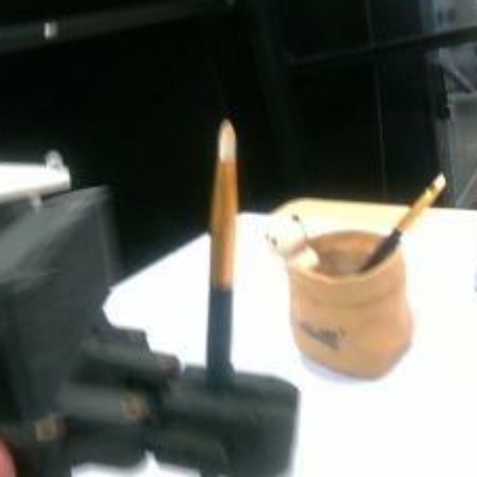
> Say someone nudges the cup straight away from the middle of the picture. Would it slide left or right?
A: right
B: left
A
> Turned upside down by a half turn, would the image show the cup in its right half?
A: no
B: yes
A
